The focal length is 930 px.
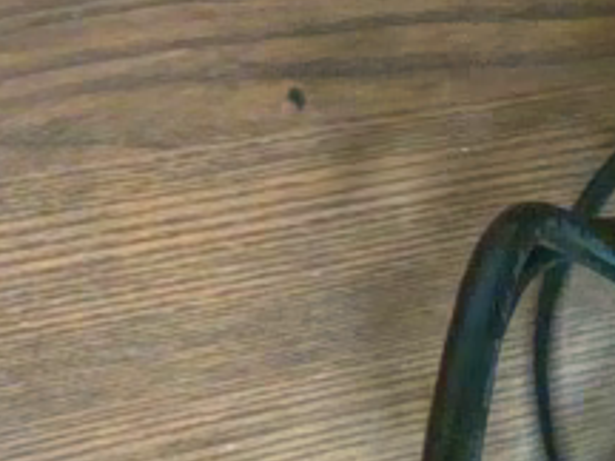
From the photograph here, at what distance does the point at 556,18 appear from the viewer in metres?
0.21

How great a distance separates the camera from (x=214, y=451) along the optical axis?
7.90 inches

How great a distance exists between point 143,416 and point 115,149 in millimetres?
55

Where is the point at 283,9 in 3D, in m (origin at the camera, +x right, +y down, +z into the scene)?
(-0.004, -0.046, 0.198)

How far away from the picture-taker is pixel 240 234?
0.20m

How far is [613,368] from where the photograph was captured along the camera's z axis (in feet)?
0.70

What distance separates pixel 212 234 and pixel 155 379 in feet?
0.11

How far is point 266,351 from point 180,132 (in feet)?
0.16

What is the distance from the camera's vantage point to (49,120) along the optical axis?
0.19 meters

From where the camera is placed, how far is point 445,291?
20.6 cm

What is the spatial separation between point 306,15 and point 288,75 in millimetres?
13

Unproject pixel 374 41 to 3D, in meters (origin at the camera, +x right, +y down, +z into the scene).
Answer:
(0.015, -0.041, 0.201)

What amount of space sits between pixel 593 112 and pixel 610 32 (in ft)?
0.06

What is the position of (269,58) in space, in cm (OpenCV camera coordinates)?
(-0.7, -3.6, 19.8)

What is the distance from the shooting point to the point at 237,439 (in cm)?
20.1

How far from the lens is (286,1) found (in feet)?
0.65

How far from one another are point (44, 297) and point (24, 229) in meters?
0.01

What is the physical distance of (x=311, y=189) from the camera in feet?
0.66
